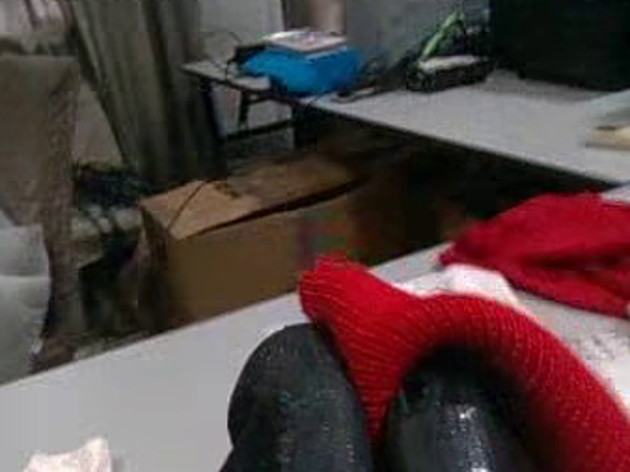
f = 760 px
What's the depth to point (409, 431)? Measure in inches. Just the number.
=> 2.8
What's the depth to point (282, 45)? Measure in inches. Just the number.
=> 57.9
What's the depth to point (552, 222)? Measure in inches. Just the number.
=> 26.9
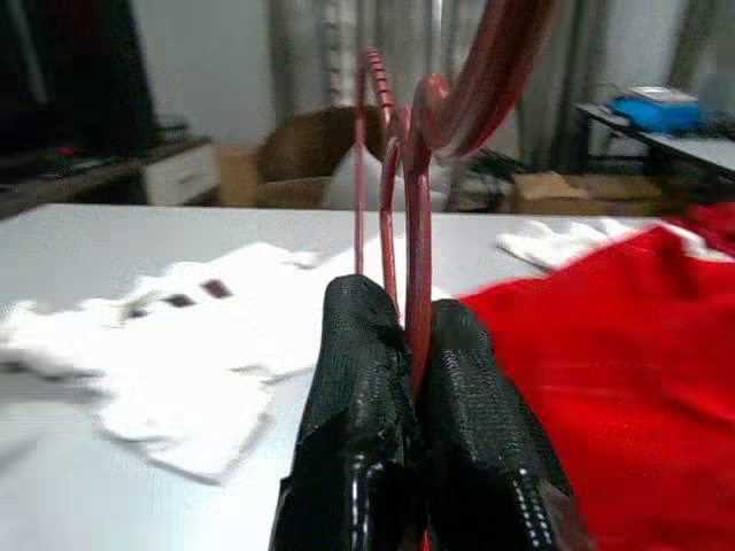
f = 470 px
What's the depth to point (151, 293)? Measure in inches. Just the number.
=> 18.8
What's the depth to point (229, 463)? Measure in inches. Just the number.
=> 11.8
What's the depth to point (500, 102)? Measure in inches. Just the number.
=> 2.1
